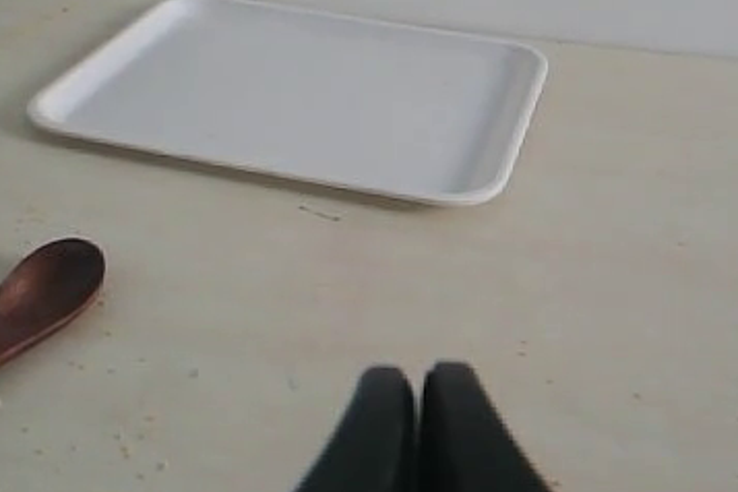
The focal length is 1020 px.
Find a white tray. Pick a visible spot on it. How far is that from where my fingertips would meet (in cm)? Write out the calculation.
Where the fingertips would meet: at (421, 436), depth ≈ 12.0 cm
White tray: at (373, 106), depth ≈ 58.5 cm
Ahead = object depth - fingertip depth = 58.5 - 12.0 = 46.5 cm
Right of the fingertips ≈ -3.0 cm
Down from the fingertips ≈ -6.6 cm
Distance = √(ahead² + right² + down²) = √(46.5² + (-3.0)² + (-6.6)²) = 47.1 cm
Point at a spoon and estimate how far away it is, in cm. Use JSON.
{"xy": [54, 282], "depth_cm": 42.1}
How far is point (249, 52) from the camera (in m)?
0.64
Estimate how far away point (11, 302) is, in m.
0.41
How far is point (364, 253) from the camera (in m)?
0.47
